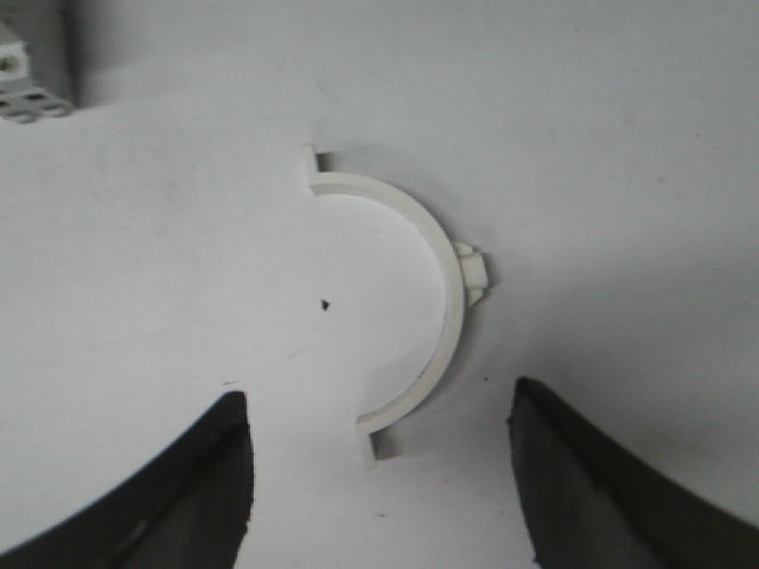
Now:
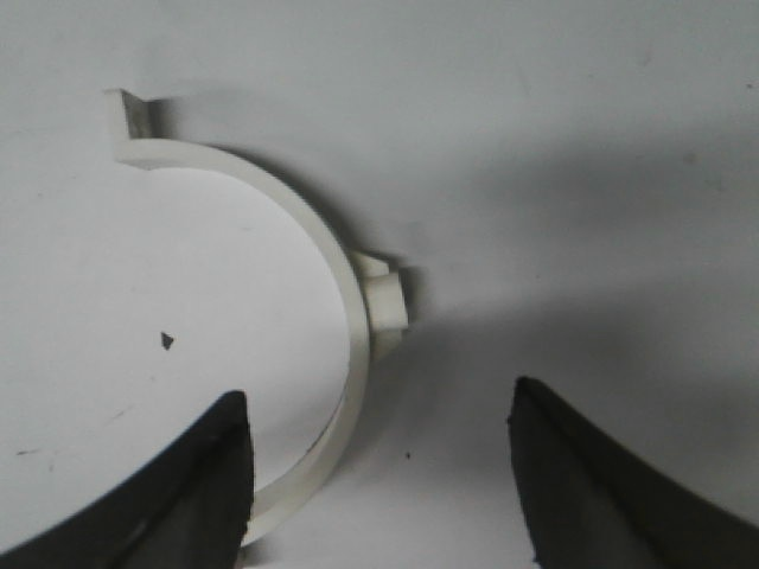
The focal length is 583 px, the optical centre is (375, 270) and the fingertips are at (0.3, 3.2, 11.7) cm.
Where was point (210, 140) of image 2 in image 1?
[362, 173]
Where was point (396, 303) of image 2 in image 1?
[480, 270]
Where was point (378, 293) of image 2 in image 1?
[469, 264]
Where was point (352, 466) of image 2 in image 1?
[448, 387]
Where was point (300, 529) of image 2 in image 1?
[414, 431]
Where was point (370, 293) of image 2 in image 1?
[464, 264]
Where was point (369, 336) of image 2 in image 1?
[464, 291]
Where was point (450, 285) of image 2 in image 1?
[512, 263]
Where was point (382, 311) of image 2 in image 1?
[471, 275]
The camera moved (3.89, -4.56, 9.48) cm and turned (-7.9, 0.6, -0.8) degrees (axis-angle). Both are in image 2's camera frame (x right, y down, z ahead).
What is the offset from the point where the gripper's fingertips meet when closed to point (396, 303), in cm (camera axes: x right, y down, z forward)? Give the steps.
In image 1: (480, 270)
Lens distortion: small
With the camera's turn undone = (480, 270) rotated by (7.9, -0.6, 0.8) degrees = (475, 191)
Disparity in y = 191 - 303 = -112 px
Pixels from centre = 191 - 270 = -79 px
Depth = (focal length · move down - pixels from centre · move ahead) / disparity = (583 · (-4.56) - (-79) · 9.48) / (-112) = (-2658.48 - (-748.92)) / (-112) = -1909.56 / (-112) = 17.0 cm
Right of the camera = (x - centre x) · depth / focal length = (396 - 375) · 17.0 / 583 = 0.6 cm
Down from the camera = (y - centre y) · depth / focal length = (303 - 270) · 17.0 / 583 = 1.0 cm
From the fingertips = (right, down, depth) - fingertips = (0.6, 1.0, 17.0) - (0.3, 3.2, 11.7) = (0.3, -2.2, 5.3) cm
Between the fingers? no
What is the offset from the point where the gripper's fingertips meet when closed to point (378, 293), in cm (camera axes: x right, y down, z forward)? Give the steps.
In image 1: (469, 264)
Lens distortion: small
With the camera's turn undone = (469, 264) rotated by (7.9, -0.6, 0.8) degrees = (464, 184)
Disparity in y = 184 - 293 = -109 px
Pixels from centre = 184 - 270 = -86 px
Depth = (focal length · move down - pixels from centre · move ahead) / disparity = (583 · (-4.56) - (-86) · 9.48) / (-109) = (-2658.48 - (-815.28)) / (-109) = -1843.2 / (-109) = 16.9 cm
Right of the camera = (x - centre x) · depth / focal length = (378 - 375) · 16.9 / 583 = 0.1 cm
Down from the camera = (y - centre y) · depth / focal length = (293 - 270) · 16.9 / 583 = 0.7 cm
From the fingertips = (right, down, depth) - fingertips = (0.1, 0.7, 16.9) - (0.3, 3.2, 11.7) = (-0.2, -2.5, 5.2) cm
Between the fingers? no
